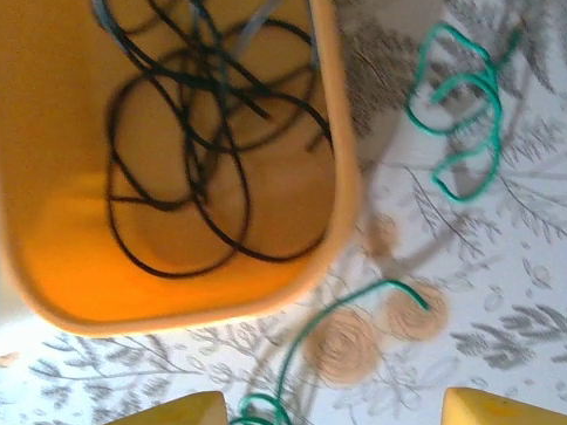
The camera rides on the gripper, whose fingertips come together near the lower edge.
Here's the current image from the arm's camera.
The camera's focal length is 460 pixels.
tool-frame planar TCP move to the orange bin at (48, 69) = 14.3 cm to the left and 5.2 cm up.
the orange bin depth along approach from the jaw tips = 17.8 cm.
